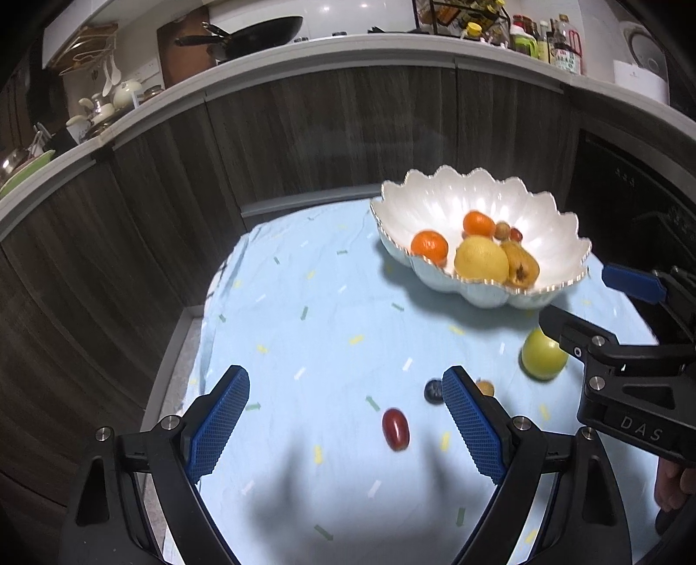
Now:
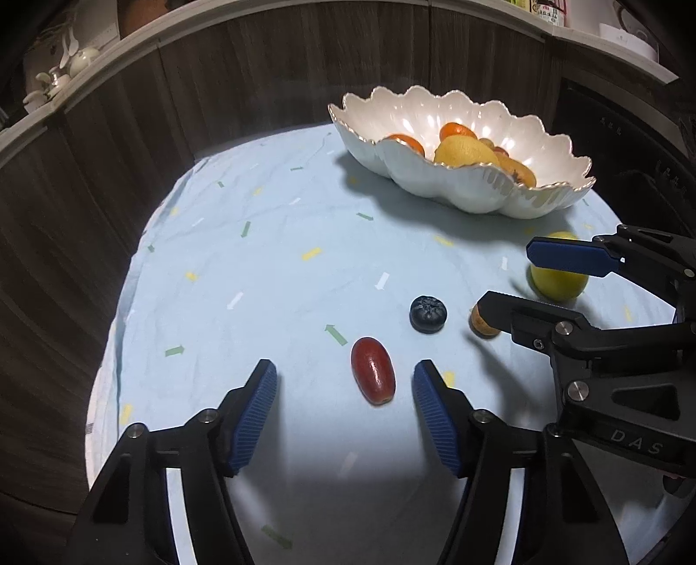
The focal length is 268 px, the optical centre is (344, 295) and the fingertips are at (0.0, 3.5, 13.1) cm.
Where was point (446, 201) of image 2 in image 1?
[462, 297]
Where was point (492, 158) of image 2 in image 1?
[501, 259]
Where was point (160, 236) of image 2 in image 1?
[228, 307]
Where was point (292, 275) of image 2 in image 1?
[342, 357]
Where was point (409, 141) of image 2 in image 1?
[435, 238]
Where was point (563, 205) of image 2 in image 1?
[559, 293]
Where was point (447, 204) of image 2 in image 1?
[463, 299]
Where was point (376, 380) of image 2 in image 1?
[398, 436]
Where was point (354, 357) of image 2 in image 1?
[384, 420]
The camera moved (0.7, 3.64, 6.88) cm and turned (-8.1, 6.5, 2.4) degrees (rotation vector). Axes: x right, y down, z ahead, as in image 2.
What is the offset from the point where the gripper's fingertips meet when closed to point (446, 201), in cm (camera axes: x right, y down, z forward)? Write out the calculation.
In image 1: (462, 297)
Lens distortion: too large to triangulate
Depth by eye ≈ 20.2 cm
Right of the camera ≈ 8.5 cm
Down from the camera ≈ -7.8 cm
Offset = (right, down, depth) - fingertips = (8.5, -7.8, 20.2) - (0.0, 3.5, 13.1) = (8.5, -11.3, 7.1) cm
Between the fingers? no
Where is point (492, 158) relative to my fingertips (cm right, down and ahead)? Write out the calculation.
In image 1: (501, 259)
Lens distortion: too large to triangulate
Depth by eye ≈ 17.8 cm
Right of the camera ≈ 12.4 cm
Down from the camera ≈ -11.5 cm
Offset = (right, down, depth) - fingertips = (12.4, -11.5, 17.8) - (0.0, 3.5, 13.1) = (12.4, -15.0, 4.7) cm
Between the fingers? no
